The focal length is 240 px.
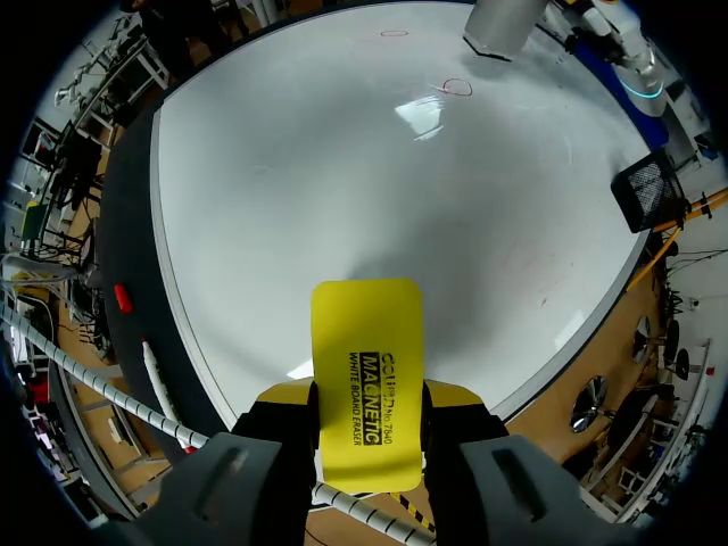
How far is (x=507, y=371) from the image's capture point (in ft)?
0.494

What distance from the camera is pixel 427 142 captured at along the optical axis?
0.562ft

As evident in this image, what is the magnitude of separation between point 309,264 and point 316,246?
0.044 ft

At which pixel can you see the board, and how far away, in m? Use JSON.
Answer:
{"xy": [341, 172], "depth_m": 0.169}

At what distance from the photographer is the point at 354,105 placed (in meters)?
0.178

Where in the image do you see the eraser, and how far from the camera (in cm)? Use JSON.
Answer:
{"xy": [366, 375], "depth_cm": 9.0}

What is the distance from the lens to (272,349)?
0.156 meters

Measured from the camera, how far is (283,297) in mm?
160

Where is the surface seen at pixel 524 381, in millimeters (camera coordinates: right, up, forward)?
(123, -82, 149)

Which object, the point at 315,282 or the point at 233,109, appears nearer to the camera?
the point at 315,282

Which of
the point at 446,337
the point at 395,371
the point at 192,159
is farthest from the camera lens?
the point at 192,159

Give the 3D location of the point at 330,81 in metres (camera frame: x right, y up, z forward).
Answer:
(-0.041, 0.204, 0.183)

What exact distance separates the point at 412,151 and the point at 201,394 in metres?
0.275

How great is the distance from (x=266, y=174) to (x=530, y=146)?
248mm

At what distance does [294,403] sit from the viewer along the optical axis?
2.99 inches

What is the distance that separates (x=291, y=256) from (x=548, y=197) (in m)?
0.226

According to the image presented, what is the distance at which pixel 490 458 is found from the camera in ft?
0.146

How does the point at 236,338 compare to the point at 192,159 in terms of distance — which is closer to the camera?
the point at 236,338

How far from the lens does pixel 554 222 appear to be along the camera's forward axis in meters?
0.162
